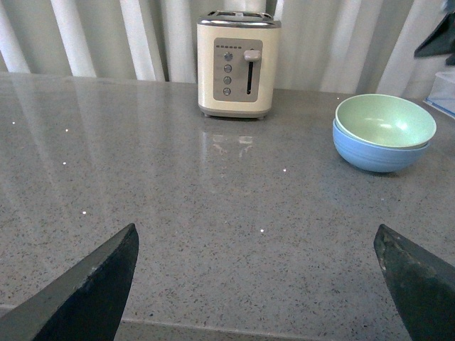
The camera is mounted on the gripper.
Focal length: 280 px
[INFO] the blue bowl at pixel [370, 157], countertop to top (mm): 50
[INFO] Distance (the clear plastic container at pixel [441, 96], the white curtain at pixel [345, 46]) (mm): 274
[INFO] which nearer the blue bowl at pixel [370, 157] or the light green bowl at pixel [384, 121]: blue bowl
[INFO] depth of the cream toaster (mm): 499
